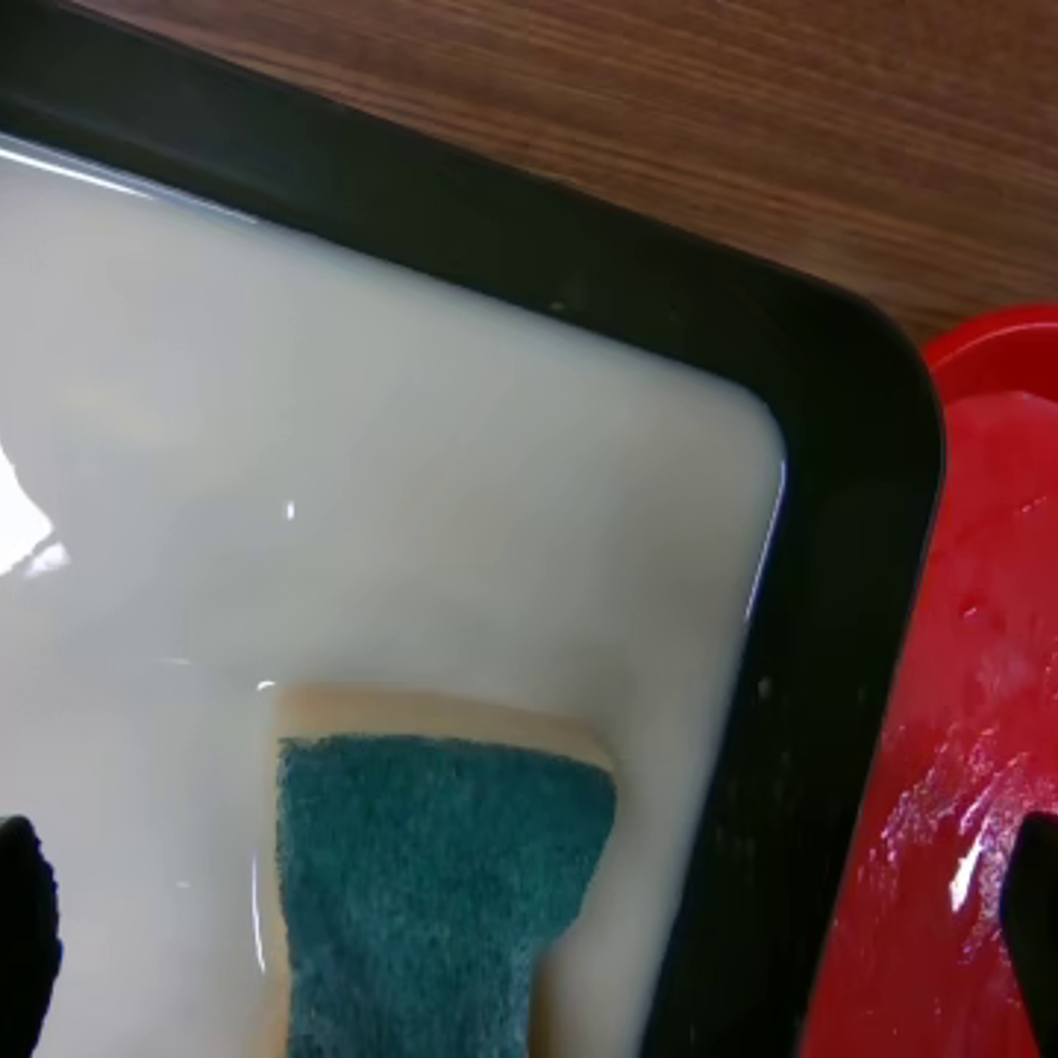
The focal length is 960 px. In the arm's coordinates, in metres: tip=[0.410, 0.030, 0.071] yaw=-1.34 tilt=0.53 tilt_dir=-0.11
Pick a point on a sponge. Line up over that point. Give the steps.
Sponge: pixel (442, 792)
Spot straight below the gripper: (460, 768)
Gap right in the image ~ -0.003 m
Gap up in the image ~ -0.003 m
Image right, in the arm's axes = (cos(yaw), sin(yaw)) = (cos(-1.34), sin(-1.34)) = (0.229, -0.973)
Image up, in the arm's axes = (-sin(yaw), cos(yaw)) = (0.973, 0.229)
Move = gap right * image right + gap up * image up = -0.003 * (0.229, -0.973) + (-0.003) * (0.973, 0.229) = (-0.004, 0.002) m
New position = tip + move = (0.410, 0.030) + (-0.004, 0.002) = (0.406, 0.032) m
Distance to move = sqrt((-0.004)**2 + 0.002**2) = 0.004 m
Lined up to begin with (within 0.02 m)? 0.004 < 0.02, so yes
